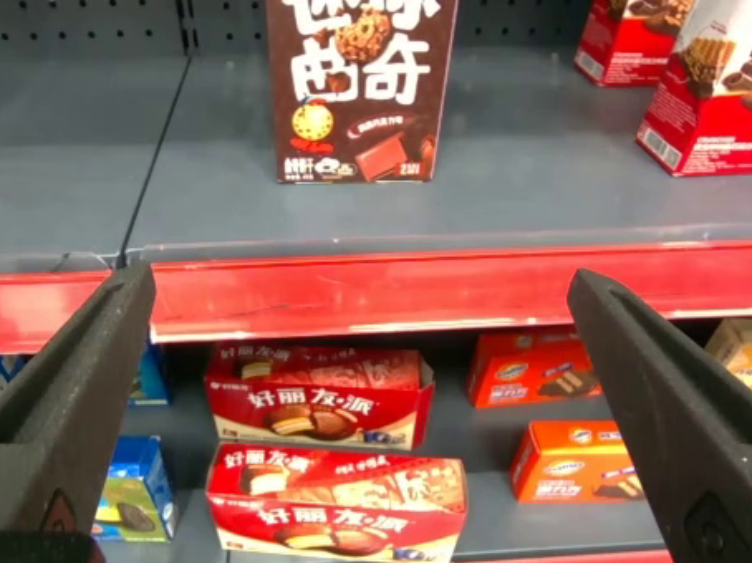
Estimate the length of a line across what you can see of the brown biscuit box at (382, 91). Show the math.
Actual size ≈ 8.9 cm
Endpoints: (272, 91), (443, 91)
Apparent size = 443 - 272 = 171 px
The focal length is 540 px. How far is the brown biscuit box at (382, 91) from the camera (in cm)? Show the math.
Distance from the camera = focal length * actual size / apparent size = 540 * 8.9 / 171 = 28.1 cm
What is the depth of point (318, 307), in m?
0.282
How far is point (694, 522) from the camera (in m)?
0.081
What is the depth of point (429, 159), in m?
0.311
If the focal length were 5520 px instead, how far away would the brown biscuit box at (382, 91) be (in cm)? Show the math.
Distance from the camera = focal length * actual size / apparent size = 5520 * 8.9 / 171 = 287.3 cm
